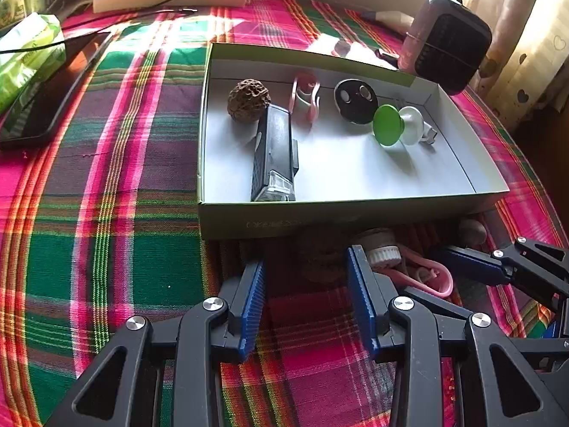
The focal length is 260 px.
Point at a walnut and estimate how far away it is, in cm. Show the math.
Position in the image: (248, 100)
Opposite edges: (234, 119), (261, 82)
Size in pixels = √((261 − 234)² + (119 − 82)²) = 46 px
Real size ≈ 3.1 cm
Depth = focal length × real size ÷ size in pixels = 260 × 3.1 ÷ 46 = 17.5 cm
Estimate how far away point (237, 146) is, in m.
0.165
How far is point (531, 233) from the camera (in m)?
0.225
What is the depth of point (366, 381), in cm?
10.6
